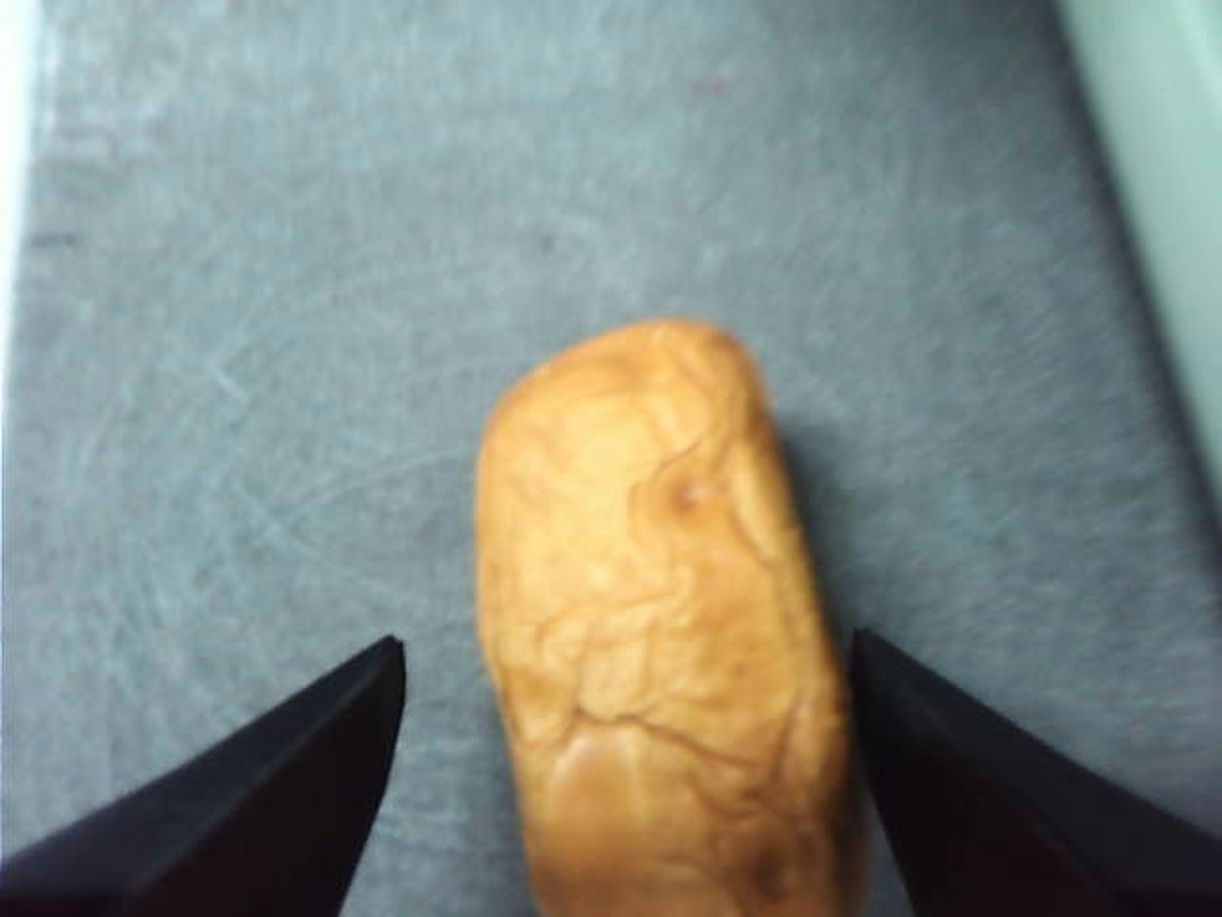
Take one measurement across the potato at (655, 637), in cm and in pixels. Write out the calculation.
Real size ≈ 4.3 cm
Edges: (489, 672), (820, 603)
Apparent size = √((820 - 489)² + (672 - 603)²) = 338 px
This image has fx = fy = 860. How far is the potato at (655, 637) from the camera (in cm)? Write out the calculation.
Depth = focal length × real size / apparent size = 860 × 4.3 / 338 = 10.9 cm
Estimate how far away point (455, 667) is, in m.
0.151
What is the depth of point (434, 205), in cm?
17.7
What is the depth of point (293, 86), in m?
0.186
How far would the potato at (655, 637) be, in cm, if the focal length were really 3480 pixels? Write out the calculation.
Depth = focal length × real size / apparent size = 3480 × 4.3 / 338 = 44.3 cm
